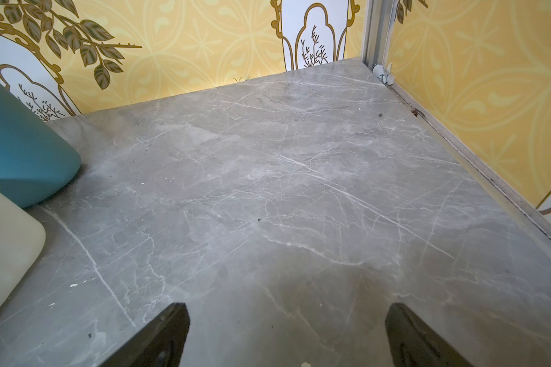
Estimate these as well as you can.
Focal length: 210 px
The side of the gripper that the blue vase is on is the left.
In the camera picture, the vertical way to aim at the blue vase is up.
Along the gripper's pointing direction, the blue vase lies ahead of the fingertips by 149 millimetres.
